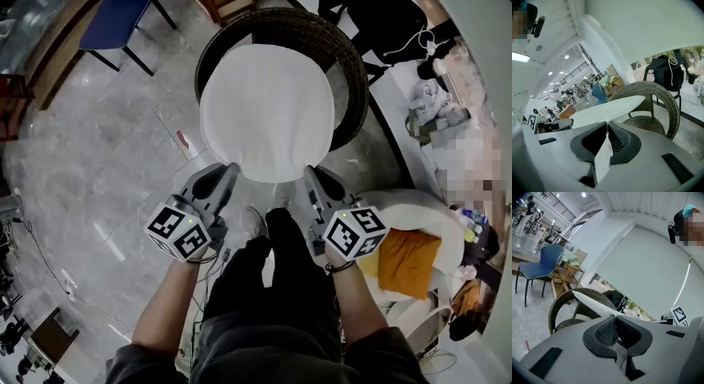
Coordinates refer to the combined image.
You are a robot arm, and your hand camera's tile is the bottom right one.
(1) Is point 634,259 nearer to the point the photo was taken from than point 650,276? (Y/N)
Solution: N
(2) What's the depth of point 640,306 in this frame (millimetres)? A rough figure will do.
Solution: Approximately 871mm
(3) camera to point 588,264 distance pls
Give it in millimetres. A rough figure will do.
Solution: Approximately 1124mm
